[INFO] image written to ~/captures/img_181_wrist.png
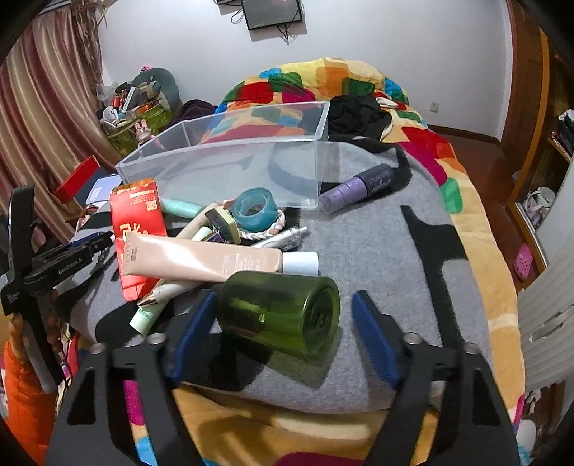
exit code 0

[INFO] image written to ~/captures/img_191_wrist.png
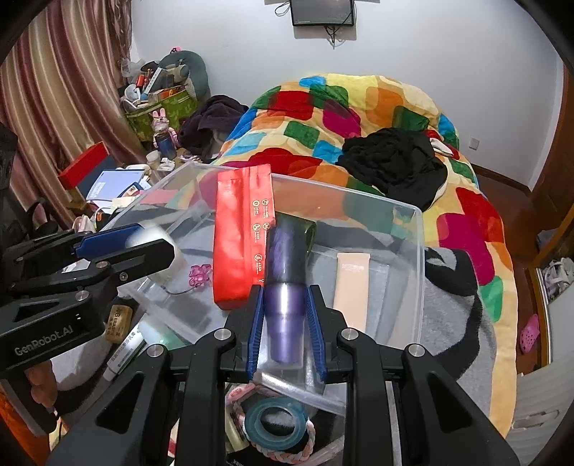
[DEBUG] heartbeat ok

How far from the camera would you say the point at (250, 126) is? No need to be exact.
approx. 66 cm
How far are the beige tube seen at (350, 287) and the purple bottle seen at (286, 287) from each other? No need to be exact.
approx. 10 cm
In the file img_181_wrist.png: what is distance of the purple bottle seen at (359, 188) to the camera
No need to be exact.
approx. 20 cm
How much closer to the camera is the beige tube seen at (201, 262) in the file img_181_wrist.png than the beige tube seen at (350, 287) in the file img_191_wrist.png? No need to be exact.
5 cm
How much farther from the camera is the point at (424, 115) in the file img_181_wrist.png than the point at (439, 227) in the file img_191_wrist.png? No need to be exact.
104 cm
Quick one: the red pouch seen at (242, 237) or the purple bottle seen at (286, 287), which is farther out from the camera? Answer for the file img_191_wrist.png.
the red pouch
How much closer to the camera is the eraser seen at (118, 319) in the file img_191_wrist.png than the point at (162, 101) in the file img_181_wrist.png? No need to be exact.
124 cm
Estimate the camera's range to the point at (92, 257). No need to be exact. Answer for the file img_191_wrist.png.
approx. 11 cm
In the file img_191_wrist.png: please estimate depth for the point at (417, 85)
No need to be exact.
approx. 105 cm
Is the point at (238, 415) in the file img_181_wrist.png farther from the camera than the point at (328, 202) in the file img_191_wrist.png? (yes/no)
no
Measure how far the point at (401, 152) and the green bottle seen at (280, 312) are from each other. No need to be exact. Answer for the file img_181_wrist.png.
approx. 27 cm
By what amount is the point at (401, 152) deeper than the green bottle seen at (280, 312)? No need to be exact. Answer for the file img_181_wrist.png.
approx. 16 cm
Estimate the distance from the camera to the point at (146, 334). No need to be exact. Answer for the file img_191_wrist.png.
approx. 15 cm
